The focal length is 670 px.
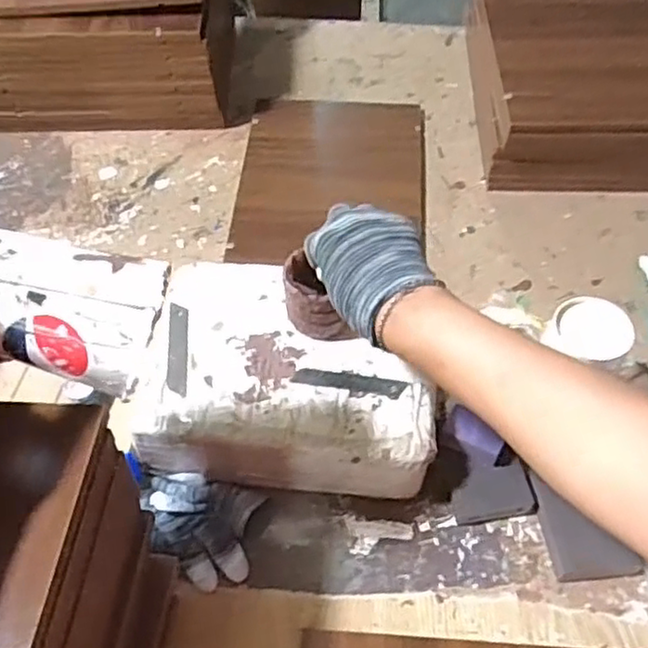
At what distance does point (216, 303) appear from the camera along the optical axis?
2.108ft

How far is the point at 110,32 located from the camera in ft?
2.74

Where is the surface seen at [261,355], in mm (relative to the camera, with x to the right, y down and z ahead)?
(-57, 28, 607)

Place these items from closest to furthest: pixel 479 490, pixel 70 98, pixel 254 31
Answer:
pixel 479 490 < pixel 70 98 < pixel 254 31

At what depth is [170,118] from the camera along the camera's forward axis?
93.1 cm

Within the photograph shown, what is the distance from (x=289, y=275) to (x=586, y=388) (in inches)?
11.32

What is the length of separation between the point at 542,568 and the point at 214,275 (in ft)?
1.33

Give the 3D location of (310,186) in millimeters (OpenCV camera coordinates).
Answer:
(-18, -180, 873)

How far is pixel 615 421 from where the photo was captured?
338 mm

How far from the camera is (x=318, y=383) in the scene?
0.59 meters

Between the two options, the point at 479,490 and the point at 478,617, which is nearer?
the point at 478,617

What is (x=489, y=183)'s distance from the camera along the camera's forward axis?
0.88 m

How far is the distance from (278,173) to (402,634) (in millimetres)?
575

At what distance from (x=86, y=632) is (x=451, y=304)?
29.0cm

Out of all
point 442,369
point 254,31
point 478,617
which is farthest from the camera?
point 254,31

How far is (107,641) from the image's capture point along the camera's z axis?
0.42m

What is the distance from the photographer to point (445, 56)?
3.425 ft

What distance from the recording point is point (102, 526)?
0.40 m

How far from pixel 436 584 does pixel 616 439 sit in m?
0.30

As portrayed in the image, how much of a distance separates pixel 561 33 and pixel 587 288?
0.40 meters

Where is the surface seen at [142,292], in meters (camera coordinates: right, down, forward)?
(-0.101, -0.017, 0.371)

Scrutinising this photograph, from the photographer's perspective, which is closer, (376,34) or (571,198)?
(571,198)
